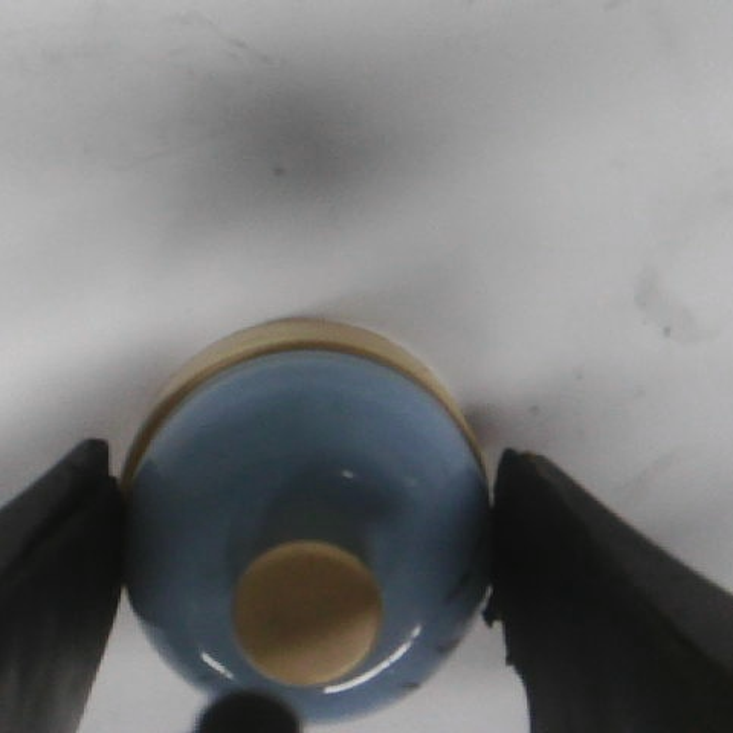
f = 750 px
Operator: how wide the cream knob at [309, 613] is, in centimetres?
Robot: About 1.8 cm across.
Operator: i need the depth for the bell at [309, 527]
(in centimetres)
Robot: The camera is 9.8 cm from the bell at [309, 527].
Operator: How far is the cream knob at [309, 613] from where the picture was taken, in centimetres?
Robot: That's 9.3 cm.
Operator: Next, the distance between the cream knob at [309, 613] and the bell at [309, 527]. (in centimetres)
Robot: Just about 1.0 cm.
